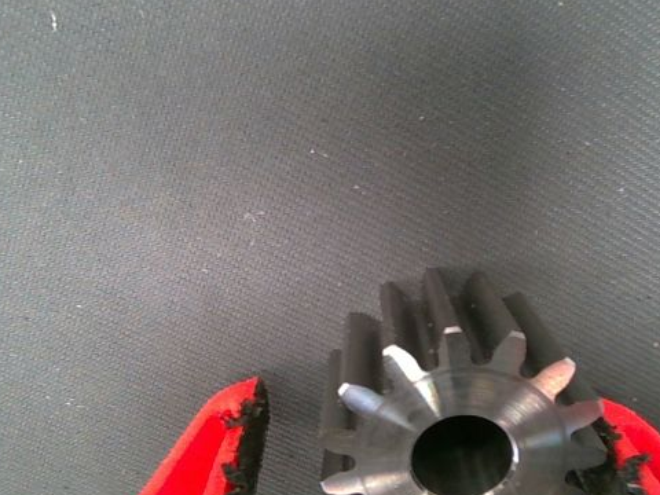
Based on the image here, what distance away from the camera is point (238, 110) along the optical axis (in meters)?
0.09

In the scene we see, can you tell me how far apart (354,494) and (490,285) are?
4.0 centimetres

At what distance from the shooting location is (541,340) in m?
0.08

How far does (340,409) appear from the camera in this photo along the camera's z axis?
77 mm

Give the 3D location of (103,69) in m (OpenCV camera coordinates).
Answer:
(-0.035, -0.027, 0.086)

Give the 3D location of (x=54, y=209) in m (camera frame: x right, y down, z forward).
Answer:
(-0.046, -0.006, 0.093)

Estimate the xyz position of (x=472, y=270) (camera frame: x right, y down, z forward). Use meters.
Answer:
(0.025, 0.004, 0.092)

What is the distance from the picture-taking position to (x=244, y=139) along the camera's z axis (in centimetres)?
8.8

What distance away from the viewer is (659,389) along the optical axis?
0.10m

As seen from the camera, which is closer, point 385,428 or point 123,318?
point 385,428

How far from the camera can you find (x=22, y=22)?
0.09 m

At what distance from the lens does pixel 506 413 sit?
71 mm

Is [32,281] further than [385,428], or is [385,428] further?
[32,281]

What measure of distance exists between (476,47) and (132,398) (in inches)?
3.41

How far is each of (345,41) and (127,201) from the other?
4.4 cm

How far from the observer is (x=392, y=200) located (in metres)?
0.09

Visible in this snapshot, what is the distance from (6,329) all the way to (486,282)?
0.09 meters

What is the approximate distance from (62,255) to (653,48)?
4.03 inches

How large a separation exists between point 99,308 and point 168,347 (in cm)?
1.4

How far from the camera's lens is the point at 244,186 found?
90mm
